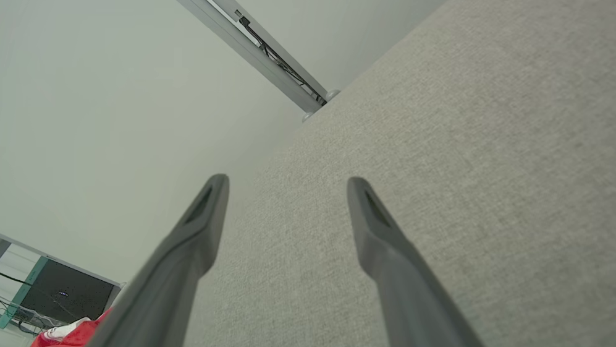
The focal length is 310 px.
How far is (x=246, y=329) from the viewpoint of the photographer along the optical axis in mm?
237

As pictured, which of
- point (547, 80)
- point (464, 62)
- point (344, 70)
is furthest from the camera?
point (344, 70)

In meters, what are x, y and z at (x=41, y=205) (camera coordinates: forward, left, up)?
(0.844, 0.794, -0.094)

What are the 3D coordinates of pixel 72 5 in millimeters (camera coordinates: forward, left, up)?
(539, 452, 324)

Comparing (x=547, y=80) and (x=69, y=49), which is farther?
(x=69, y=49)

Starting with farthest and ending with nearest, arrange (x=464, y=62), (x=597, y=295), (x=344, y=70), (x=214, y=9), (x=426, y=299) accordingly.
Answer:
(x=344, y=70)
(x=214, y=9)
(x=464, y=62)
(x=597, y=295)
(x=426, y=299)

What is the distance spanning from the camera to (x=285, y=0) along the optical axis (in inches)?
22.31

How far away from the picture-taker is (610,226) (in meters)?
0.122

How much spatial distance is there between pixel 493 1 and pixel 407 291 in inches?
11.18

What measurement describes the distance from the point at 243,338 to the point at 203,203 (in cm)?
18.8

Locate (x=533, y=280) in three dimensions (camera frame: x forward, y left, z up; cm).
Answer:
(13.0, -9.5, -4.5)

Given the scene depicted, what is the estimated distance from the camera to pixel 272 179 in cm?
36.0

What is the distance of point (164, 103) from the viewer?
67.5 centimetres

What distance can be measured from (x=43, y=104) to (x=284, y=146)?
25.48 inches

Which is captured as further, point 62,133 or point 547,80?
point 62,133

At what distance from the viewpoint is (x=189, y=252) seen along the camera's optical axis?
75mm

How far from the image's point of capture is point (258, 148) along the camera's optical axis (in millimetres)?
761

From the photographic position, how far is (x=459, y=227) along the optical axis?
0.537 ft

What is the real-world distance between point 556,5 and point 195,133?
0.685 meters

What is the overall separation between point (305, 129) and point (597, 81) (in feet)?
0.900

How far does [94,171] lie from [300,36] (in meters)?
0.645

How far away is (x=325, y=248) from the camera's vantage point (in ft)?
0.736
